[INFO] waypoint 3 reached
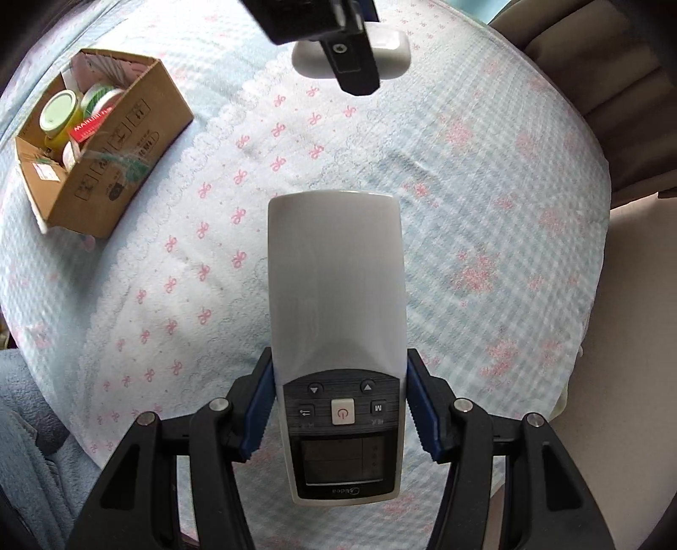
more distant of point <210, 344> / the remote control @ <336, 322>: point <210, 344>
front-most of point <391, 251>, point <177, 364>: point <391, 251>
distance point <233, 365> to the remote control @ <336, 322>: 19 cm
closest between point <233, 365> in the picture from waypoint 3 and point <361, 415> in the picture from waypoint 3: point <361, 415> in the picture from waypoint 3
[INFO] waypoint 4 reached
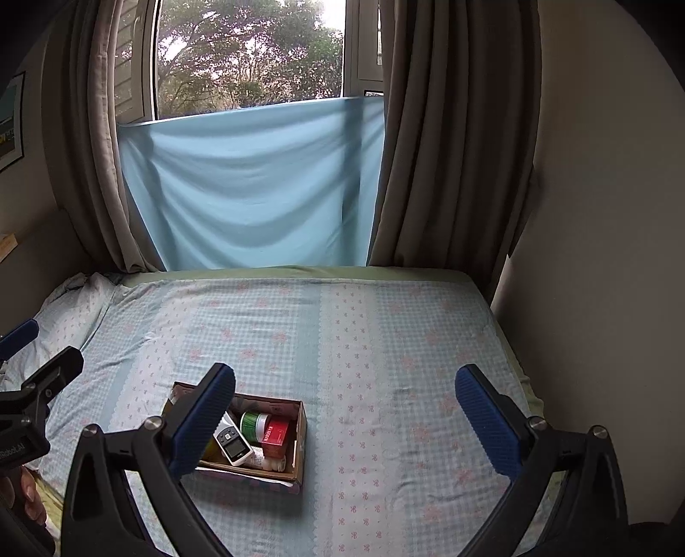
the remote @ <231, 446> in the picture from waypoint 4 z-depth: 43 cm
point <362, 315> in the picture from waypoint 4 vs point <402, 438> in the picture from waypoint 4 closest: point <402, 438> in the picture from waypoint 4
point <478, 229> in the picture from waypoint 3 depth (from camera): 27 cm
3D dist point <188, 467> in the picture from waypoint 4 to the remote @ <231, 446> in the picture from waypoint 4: 48 cm
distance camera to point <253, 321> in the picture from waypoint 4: 78 cm
